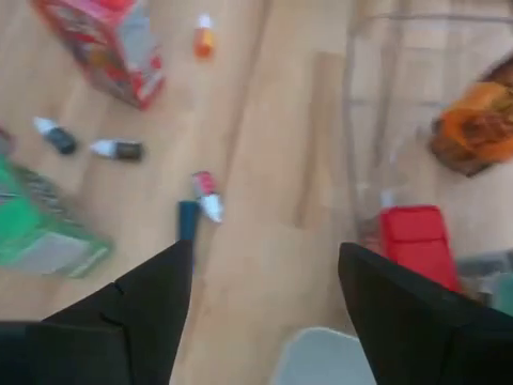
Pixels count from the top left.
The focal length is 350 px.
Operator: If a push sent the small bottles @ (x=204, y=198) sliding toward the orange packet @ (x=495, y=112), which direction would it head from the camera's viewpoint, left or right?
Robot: Right.
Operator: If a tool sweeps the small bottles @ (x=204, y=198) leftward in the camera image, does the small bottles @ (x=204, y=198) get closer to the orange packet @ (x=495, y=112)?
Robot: No.
